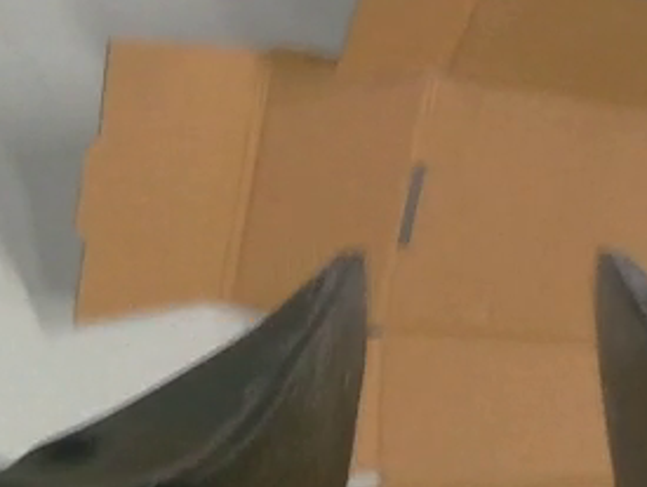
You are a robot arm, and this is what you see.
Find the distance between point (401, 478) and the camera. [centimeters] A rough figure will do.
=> 30 cm
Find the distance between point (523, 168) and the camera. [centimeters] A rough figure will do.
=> 30 cm
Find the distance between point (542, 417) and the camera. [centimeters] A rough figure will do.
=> 32 cm
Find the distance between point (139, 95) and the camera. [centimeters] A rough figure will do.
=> 27 cm
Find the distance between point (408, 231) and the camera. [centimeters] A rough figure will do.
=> 31 cm
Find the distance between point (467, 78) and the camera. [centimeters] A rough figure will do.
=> 29 cm
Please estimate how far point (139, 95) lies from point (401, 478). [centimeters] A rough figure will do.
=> 14 cm
